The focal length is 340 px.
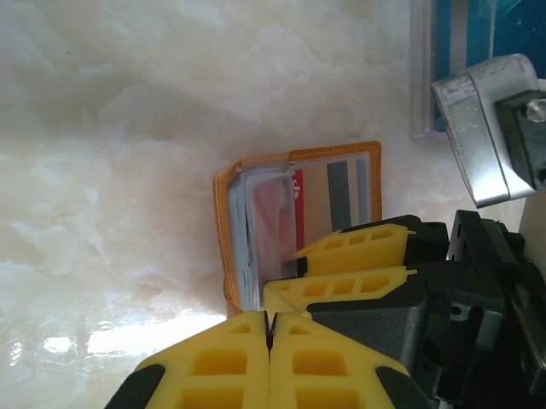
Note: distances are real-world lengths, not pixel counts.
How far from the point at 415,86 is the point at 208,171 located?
14.1 cm

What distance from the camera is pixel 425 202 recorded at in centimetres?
23.2

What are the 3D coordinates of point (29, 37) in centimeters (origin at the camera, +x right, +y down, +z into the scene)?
(-9.7, -7.0, 13.6)

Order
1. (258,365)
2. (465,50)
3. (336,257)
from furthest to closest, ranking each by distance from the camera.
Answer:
(465,50) → (336,257) → (258,365)

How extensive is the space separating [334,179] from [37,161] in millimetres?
150

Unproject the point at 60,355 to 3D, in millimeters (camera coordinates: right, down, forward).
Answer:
(-101, 73, 162)

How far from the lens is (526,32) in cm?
17.0

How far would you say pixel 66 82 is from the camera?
143 millimetres

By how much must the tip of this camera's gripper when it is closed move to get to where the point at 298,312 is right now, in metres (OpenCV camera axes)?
(0.010, 0.003, 0.025)

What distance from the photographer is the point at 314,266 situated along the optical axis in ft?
0.529

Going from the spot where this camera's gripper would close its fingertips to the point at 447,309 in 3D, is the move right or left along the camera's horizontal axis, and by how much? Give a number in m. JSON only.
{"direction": "right", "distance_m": 0.053}

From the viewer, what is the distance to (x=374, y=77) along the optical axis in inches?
7.84

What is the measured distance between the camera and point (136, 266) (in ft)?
0.551

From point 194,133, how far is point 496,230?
5.52 inches

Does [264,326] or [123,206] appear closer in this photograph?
[264,326]

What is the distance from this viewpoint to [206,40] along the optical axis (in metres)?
0.161

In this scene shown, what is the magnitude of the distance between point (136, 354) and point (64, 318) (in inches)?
1.60

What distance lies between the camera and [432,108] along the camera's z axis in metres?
0.210

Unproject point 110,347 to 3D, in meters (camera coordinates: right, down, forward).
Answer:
(-0.080, 0.072, 0.171)

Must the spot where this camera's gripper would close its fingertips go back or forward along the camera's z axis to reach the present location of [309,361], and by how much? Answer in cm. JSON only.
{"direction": "back", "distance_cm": 2.2}

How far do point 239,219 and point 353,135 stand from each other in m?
0.097

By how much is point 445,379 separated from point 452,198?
0.164 metres

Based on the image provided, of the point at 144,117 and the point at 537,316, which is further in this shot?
the point at 144,117

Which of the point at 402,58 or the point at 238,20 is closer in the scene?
the point at 238,20

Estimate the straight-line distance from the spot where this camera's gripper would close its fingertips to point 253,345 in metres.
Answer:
0.023

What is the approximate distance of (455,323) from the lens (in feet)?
0.335

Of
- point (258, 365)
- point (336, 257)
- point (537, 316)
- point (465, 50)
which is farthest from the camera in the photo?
point (465, 50)
